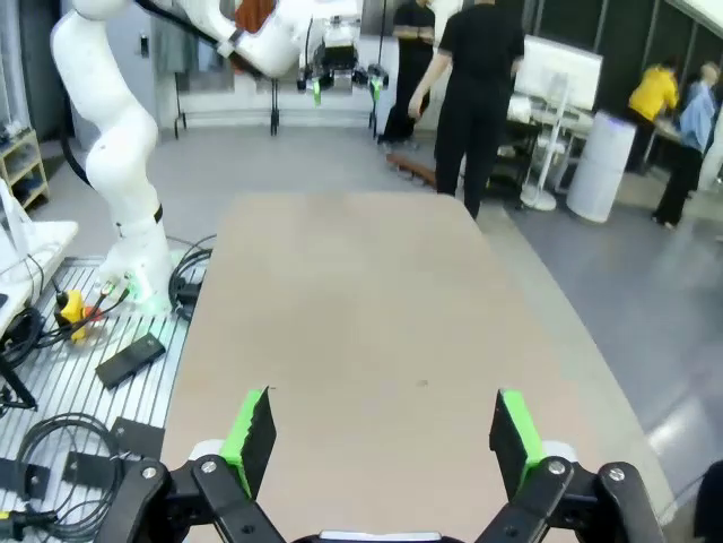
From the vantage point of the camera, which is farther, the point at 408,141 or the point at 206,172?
the point at 408,141

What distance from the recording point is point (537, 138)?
2.78 m

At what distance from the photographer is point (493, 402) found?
0.56m

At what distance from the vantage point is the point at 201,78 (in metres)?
3.55

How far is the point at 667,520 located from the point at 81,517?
188.7cm

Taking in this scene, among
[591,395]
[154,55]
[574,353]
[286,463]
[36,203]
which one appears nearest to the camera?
[286,463]

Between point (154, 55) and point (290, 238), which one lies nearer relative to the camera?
point (290, 238)

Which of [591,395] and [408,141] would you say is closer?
[591,395]

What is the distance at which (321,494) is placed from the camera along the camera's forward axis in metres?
0.43

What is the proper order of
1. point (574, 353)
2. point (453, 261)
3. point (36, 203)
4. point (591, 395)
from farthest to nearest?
point (36, 203) > point (574, 353) > point (591, 395) > point (453, 261)

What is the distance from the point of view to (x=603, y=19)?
323.5 centimetres

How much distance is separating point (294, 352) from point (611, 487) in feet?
1.80

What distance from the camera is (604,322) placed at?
2.07 meters

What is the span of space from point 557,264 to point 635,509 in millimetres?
2726

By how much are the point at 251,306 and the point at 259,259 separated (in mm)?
134

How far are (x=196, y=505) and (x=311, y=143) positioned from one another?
3.89 meters

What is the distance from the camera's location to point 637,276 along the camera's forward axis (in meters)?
2.48

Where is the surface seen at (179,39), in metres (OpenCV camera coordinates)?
(-1.719, -2.270, 3.072)

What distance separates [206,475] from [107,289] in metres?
0.86

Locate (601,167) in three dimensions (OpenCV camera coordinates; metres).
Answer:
(1.861, -0.888, 2.725)

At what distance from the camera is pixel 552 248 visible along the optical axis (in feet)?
8.65

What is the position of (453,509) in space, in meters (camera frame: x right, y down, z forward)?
(0.108, 0.270, 0.425)

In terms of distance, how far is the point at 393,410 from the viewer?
21.06 inches
